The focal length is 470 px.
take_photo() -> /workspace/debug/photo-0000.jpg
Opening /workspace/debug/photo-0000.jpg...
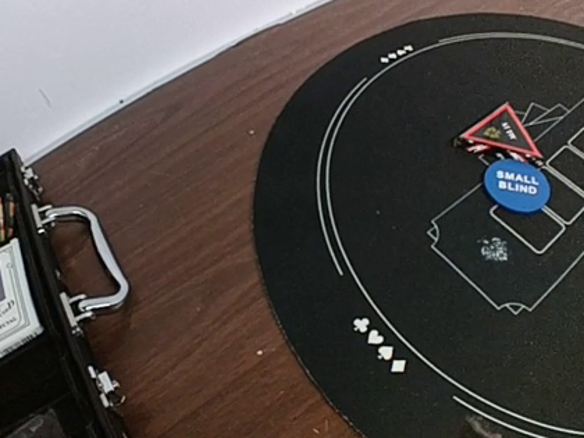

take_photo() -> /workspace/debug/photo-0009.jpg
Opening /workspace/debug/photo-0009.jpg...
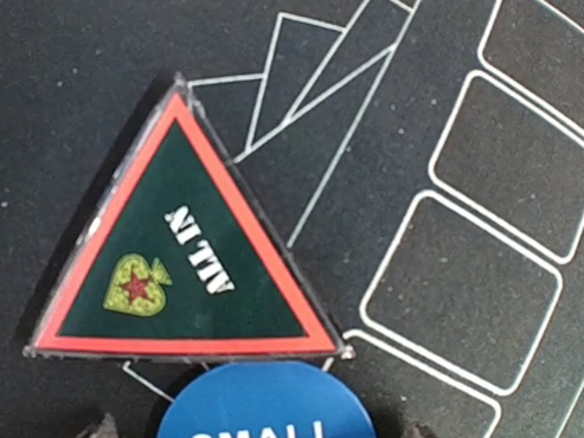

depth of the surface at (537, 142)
Somewhere near 4.3 inches.
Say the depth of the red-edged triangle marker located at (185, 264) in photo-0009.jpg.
3.5 inches or so.
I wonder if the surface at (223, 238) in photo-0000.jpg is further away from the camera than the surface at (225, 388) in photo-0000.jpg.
Yes.
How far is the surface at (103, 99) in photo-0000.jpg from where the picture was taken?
Its depth is about 17.4 inches.
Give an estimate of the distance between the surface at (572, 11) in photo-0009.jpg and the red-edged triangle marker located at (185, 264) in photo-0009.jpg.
roughly 5.1 inches
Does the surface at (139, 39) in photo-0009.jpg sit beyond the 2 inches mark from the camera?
Yes.
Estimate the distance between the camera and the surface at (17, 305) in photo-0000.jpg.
I'd say 10.2 inches.
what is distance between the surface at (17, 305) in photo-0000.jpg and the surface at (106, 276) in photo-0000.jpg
2.6 inches
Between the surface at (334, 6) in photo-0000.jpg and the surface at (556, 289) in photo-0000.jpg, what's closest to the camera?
The surface at (556, 289) in photo-0000.jpg is the nearer one.
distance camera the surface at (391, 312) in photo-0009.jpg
Around 4.0 inches.
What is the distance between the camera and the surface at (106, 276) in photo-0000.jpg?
Around 12.0 inches.
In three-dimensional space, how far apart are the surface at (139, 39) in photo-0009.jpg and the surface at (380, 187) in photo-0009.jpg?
approx 2.7 inches
